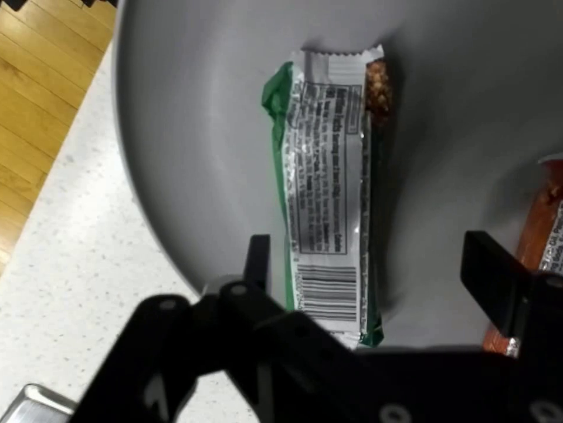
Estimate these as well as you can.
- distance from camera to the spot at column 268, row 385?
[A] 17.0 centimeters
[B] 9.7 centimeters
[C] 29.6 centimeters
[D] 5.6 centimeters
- B
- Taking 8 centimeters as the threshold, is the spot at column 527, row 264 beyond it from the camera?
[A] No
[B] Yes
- B
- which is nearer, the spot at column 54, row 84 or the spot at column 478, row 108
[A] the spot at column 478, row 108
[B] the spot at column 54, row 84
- A
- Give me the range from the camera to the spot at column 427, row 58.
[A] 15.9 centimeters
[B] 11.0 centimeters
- A
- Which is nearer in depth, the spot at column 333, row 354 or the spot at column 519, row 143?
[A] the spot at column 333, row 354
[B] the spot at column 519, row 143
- A
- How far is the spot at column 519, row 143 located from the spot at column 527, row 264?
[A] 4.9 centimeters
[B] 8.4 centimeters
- A
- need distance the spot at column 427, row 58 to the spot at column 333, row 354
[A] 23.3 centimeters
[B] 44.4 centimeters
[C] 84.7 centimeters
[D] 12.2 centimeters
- D
